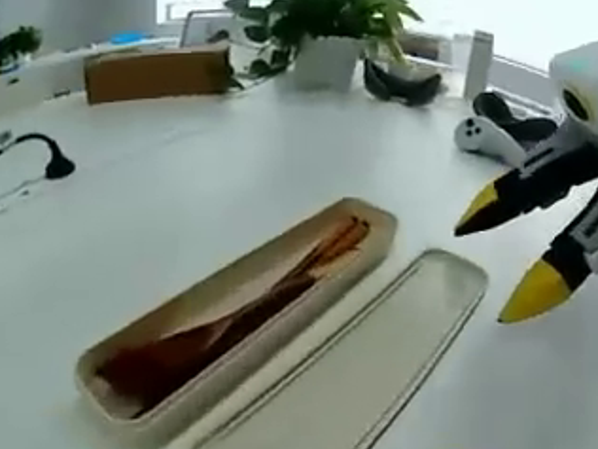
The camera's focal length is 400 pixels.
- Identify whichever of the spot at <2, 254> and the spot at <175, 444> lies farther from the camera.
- the spot at <2, 254>
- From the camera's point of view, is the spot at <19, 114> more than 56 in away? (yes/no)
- no
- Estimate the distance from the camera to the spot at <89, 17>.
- 173.8 in
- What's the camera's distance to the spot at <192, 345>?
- 7.5 in
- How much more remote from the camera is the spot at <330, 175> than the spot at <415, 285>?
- 6.4 in
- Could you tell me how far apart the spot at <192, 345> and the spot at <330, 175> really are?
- 11.0 in
